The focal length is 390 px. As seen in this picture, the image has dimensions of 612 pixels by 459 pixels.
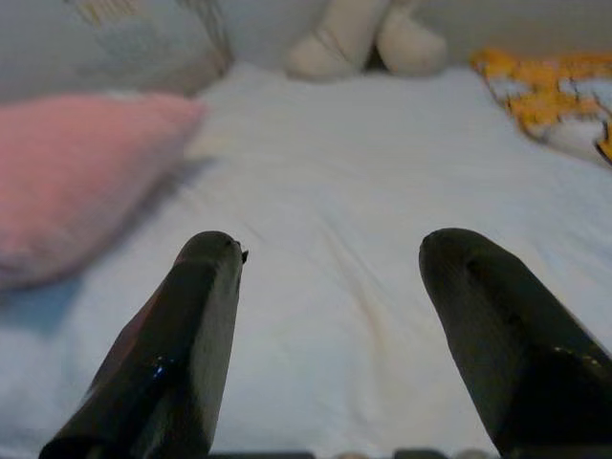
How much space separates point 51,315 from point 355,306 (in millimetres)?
311

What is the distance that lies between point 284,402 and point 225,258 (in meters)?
0.291

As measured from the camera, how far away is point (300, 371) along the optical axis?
13.86 inches

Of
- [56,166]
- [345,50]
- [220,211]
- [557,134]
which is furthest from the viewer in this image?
[345,50]

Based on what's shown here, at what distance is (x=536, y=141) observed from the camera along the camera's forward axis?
0.714 m

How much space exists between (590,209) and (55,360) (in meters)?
0.658

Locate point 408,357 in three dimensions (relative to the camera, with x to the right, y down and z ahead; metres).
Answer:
(0.095, 0.114, 0.353)

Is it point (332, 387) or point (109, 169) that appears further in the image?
point (109, 169)

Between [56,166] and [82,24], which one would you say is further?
[82,24]

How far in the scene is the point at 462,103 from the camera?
0.891 m

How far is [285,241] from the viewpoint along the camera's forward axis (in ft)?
1.602

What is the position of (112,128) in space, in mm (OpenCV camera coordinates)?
(-238, -127, 485)

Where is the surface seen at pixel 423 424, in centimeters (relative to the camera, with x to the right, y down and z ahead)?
(9.7, 15.6, 31.6)

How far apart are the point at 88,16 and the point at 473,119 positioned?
0.787m

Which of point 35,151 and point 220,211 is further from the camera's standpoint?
point 220,211

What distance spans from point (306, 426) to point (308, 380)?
0.120ft

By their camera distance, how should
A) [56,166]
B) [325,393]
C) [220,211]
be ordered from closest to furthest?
[325,393] → [56,166] → [220,211]

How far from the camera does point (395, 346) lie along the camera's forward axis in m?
0.361

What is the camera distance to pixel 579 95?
87.1 cm

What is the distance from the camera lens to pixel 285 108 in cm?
91.7

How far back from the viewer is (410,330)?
1.224 ft

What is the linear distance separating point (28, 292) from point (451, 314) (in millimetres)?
467

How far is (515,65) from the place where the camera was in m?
1.087
